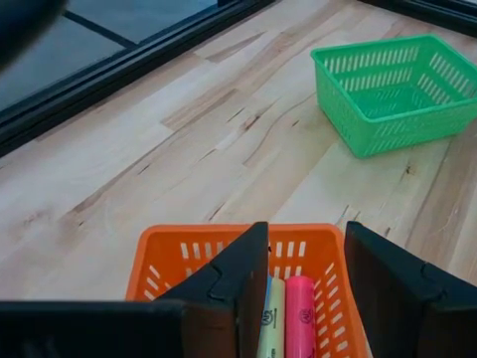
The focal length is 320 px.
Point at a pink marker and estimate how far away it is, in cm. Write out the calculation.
Location: (300, 291)
Opposite edges: (286, 317), (313, 317)
Span in the image = 313 - 286 = 27 px
Real span ≈ 1.6 cm
Distance from the camera = focal length · real span / span in the image = 320 · 1.6 / 27 = 19.0 cm
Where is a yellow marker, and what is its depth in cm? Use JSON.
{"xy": [271, 333], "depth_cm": 18.2}
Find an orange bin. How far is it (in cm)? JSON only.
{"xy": [179, 248], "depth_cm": 18.8}
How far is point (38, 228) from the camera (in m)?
0.238
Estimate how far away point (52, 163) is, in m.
0.277
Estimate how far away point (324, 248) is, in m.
0.190
